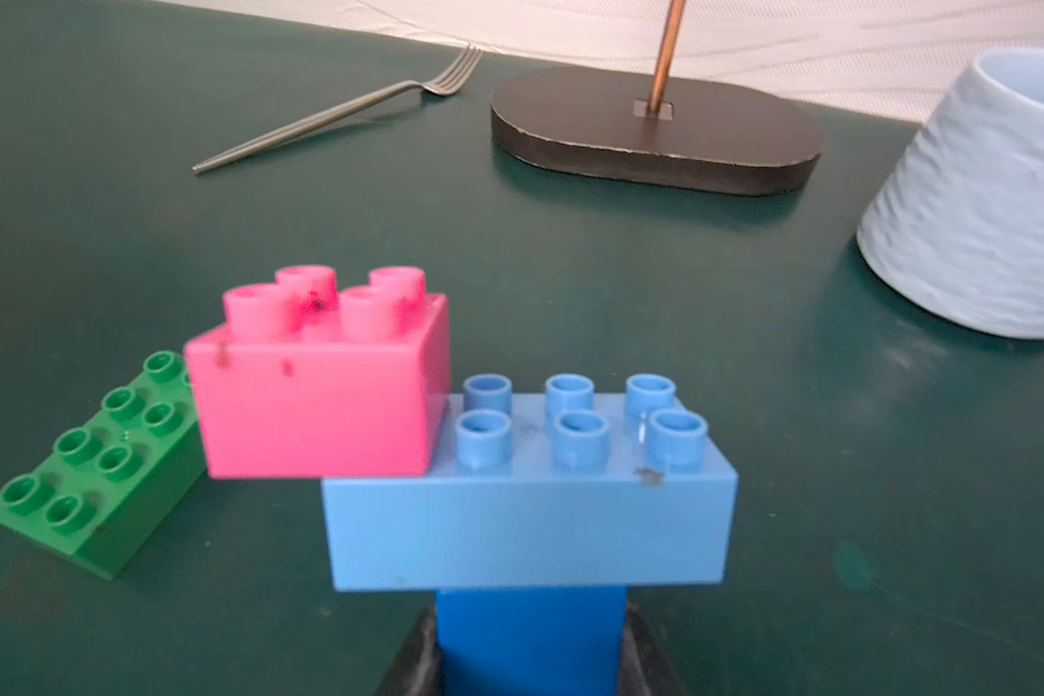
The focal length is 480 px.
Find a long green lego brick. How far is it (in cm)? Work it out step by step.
Location: (89, 505)
Edge pixels: (76, 427), (160, 521)
Size in pixels = √((160 − 76)² + (521 − 427)²) = 126 px
Actual size ≈ 4.0 cm
Distance from the camera = focal length × actual size / size in pixels = 480 × 4.0 / 126 = 15.2 cm
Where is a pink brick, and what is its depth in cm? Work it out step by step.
Location: (322, 368)
Edge pixels: (315, 266), (319, 475)
Size in pixels = √((319 − 315)² + (475 − 266)²) = 209 px
Actual size ≈ 3.1 cm
Distance from the camera = focal length × actual size / size in pixels = 480 × 3.1 / 209 = 7.1 cm
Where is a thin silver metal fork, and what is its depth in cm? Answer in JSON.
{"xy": [451, 79], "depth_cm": 41.9}
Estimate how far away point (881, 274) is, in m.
0.249
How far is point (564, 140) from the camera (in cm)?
30.5
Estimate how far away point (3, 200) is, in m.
0.277
